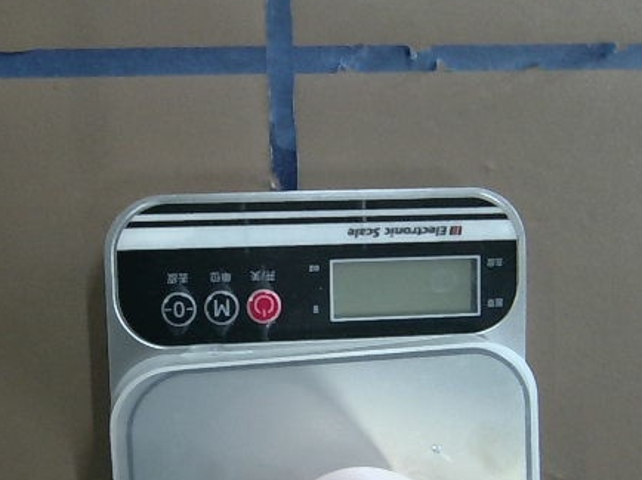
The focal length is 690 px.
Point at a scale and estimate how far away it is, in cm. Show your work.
Position in the image: (301, 336)
Edge pixels: (111, 434), (535, 419)
Size in pixels = √((535 − 111)² + (434 − 419)²) = 424 px
Real size ≈ 14.3 cm
Depth = focal length × real size ÷ size in pixels = 690 × 14.3 ÷ 424 = 23.3 cm
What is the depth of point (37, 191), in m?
0.25
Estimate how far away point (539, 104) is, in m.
0.26
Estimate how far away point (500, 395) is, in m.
0.23
